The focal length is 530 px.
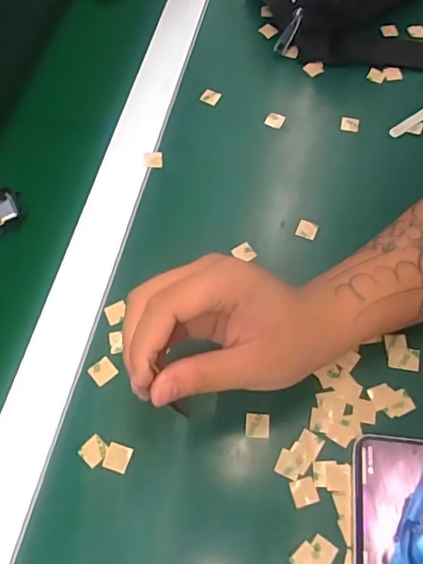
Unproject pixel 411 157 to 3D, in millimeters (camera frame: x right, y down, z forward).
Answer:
(180, -112, 459)

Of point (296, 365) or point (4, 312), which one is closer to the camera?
point (296, 365)

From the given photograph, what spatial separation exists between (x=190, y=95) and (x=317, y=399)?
0.960 ft

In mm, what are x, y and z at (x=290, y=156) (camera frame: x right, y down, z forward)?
(71, -113, 462)

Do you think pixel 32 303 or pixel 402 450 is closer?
pixel 402 450

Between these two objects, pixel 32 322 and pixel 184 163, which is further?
pixel 32 322

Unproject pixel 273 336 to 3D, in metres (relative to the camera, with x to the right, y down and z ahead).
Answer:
(0.034, 0.029, 0.288)

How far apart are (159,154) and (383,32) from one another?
0.278m

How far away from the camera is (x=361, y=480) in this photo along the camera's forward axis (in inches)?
13.06

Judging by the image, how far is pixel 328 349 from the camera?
314 mm

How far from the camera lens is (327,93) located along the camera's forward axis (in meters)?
0.491

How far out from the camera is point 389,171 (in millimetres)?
456

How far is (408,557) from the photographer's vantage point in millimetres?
313

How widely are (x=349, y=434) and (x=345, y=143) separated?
0.254 m

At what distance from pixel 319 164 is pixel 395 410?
0.720 feet

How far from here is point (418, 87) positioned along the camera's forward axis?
1.618ft

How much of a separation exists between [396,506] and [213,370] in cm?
15.3

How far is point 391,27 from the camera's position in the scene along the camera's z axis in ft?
1.715

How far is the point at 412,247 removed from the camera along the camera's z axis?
338mm

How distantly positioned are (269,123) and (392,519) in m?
0.331

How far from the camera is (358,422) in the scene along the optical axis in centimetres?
35.4

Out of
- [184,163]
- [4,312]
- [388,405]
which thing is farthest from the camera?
[4,312]

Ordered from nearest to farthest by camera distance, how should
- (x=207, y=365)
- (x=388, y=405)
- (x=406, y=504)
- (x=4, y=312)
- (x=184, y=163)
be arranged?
(x=207, y=365) → (x=406, y=504) → (x=388, y=405) → (x=184, y=163) → (x=4, y=312)
